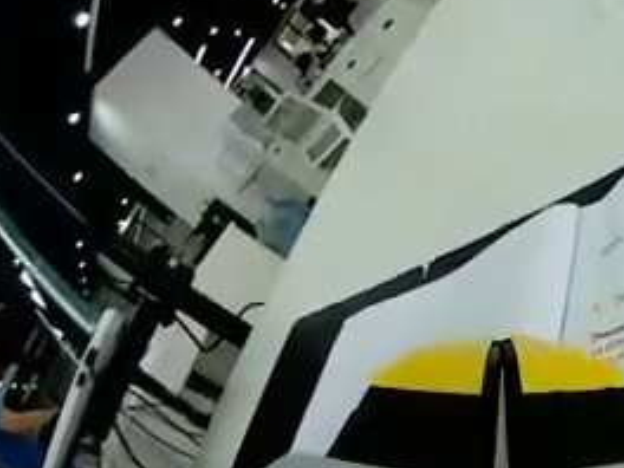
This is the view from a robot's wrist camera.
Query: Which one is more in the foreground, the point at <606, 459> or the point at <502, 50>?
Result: the point at <606, 459>
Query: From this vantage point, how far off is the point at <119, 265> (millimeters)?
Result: 548 mm
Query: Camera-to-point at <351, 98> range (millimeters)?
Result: 3089 mm
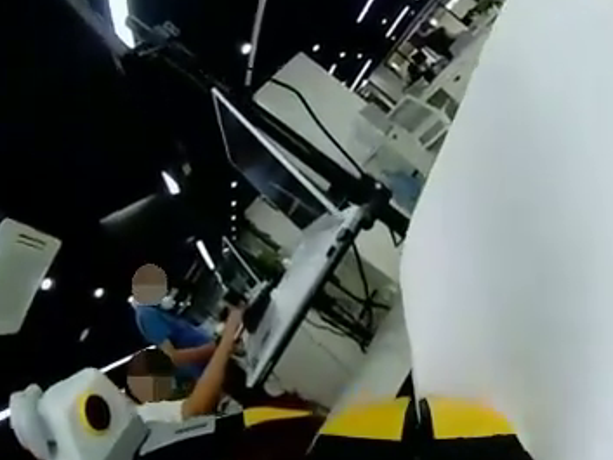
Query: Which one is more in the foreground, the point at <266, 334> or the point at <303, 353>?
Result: the point at <266, 334>
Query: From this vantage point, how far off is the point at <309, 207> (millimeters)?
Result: 524 mm
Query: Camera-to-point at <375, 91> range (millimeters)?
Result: 5158 mm
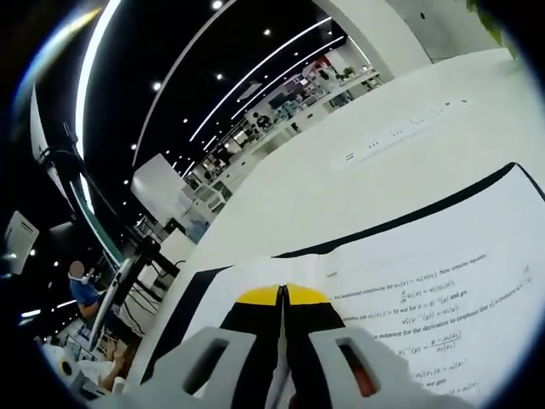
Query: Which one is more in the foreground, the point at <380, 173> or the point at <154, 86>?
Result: the point at <380, 173>
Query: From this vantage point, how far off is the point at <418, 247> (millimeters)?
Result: 85 mm
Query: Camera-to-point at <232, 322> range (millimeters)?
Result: 66 mm
